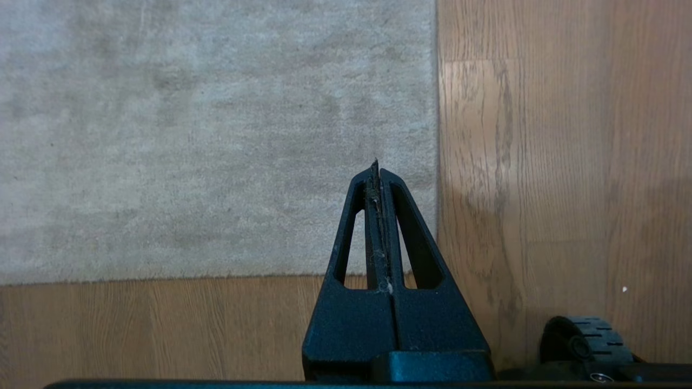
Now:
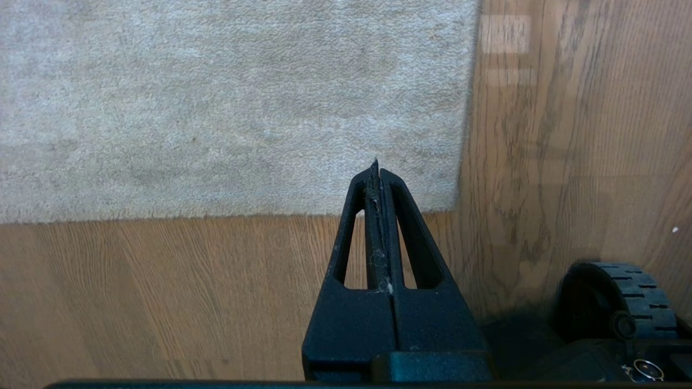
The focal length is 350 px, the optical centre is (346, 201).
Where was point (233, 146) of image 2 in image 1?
[259, 215]
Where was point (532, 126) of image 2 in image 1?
[489, 201]
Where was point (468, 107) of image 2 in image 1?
[438, 187]
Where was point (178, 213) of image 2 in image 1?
[206, 272]
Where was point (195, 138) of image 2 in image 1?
[230, 209]
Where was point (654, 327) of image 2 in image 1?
[615, 361]
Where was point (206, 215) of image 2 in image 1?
[229, 274]
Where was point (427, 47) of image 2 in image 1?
[404, 144]
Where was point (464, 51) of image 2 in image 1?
[430, 146]
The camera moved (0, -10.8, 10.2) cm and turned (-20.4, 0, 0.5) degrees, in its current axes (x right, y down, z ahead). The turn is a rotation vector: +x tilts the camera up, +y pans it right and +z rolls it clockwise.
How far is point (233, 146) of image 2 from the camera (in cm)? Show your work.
In image 1: (259, 215)
Lens distortion: small
Corrected for the turn = (259, 215) rotated by (20.4, 0, -0.5) degrees = (254, 87)
Parallax in y = 87 − 146 = -59 px
Pixels from centre = 87 − 201 = -114 px
Depth = (focal length × move down − pixels from centre × move ahead) / parallax = (350 × (-10.8) − (-114) × 10.2) / (-59) = (-3780 − (-1162.8)) / (-59) = -2617.2 / (-59) = 44.4 cm
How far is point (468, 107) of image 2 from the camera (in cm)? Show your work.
In image 1: (438, 187)
Lens distortion: small
Corrected for the turn = (438, 187) rotated by (20.4, 0, -0.5) degrees = (445, 54)
Parallax in y = 54 − 107 = -53 px
Pixels from centre = 54 − 201 = -147 px
Depth = (focal length × move down − pixels from centre × move ahead) / parallax = (350 × (-10.8) − (-147) × 10.2) / (-53) = (-3780 − (-1499.4)) / (-53) = -2280.6 / (-53) = 43.0 cm
